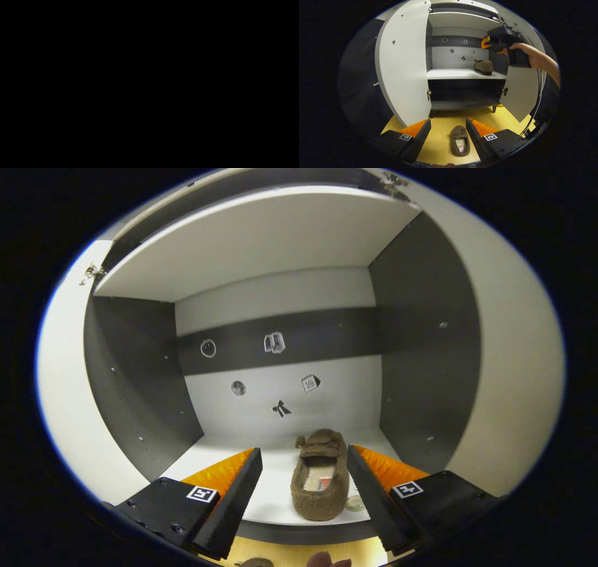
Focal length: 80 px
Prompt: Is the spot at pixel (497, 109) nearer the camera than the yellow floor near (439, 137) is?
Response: No.

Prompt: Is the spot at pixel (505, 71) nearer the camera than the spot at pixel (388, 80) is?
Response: No.

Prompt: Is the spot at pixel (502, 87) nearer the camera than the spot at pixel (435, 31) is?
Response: Yes.

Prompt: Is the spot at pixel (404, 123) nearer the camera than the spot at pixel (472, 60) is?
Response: Yes.

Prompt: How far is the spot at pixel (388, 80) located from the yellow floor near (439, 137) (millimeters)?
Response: About 419 mm.

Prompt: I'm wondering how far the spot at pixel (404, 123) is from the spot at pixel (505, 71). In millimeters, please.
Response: About 560 mm.

